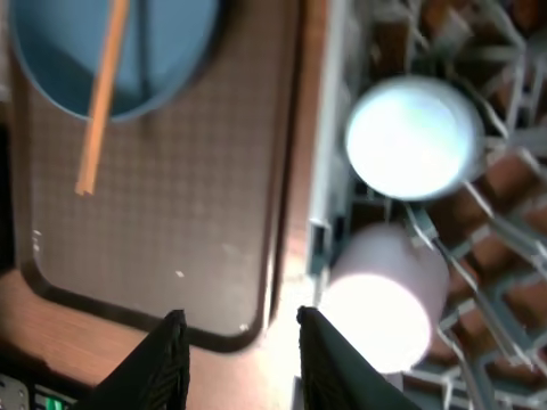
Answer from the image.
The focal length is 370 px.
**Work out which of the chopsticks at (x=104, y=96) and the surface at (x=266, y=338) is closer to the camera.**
the chopsticks at (x=104, y=96)

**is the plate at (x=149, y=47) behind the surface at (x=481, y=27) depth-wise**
yes

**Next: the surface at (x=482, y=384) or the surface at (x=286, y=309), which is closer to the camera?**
the surface at (x=482, y=384)

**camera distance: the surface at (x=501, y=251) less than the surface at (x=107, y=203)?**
yes

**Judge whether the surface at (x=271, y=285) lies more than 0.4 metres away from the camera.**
no

